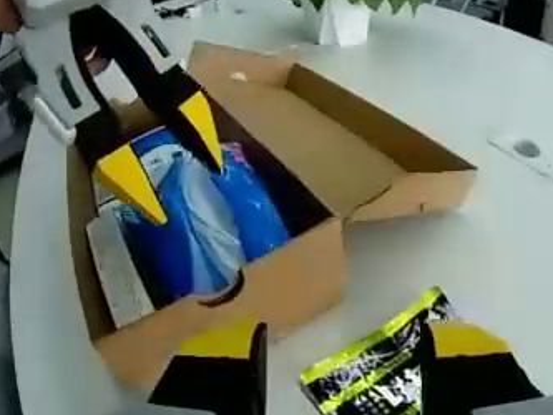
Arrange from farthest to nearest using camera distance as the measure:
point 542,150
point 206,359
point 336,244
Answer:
1. point 542,150
2. point 336,244
3. point 206,359

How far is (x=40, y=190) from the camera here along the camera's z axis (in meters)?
0.404

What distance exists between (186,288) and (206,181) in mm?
77

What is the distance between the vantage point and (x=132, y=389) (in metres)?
0.215

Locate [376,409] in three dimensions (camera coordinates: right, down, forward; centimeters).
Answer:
(5.5, 12.8, 18.6)

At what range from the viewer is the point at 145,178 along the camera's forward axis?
0.577ft

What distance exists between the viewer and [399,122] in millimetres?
324

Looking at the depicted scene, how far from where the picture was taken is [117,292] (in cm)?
20.0

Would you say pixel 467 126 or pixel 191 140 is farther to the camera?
pixel 467 126

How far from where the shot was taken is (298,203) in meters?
0.228

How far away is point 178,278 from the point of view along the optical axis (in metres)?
0.204

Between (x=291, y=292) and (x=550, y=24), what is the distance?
3.104 m

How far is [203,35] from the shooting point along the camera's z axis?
0.823 m

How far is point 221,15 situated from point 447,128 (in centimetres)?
86.6

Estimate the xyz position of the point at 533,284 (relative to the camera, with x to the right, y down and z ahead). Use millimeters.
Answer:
(205, 70, 224)

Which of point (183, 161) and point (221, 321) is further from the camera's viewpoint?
point (183, 161)

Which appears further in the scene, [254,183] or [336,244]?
[254,183]

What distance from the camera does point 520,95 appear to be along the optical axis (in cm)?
44.8

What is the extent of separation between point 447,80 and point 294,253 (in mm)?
474

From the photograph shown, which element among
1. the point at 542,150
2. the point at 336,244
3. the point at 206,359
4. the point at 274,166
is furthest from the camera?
the point at 542,150

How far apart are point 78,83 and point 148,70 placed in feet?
0.153

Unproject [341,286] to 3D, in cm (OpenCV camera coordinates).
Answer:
(4.3, 5.5, 23.3)

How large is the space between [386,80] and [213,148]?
1.343 ft
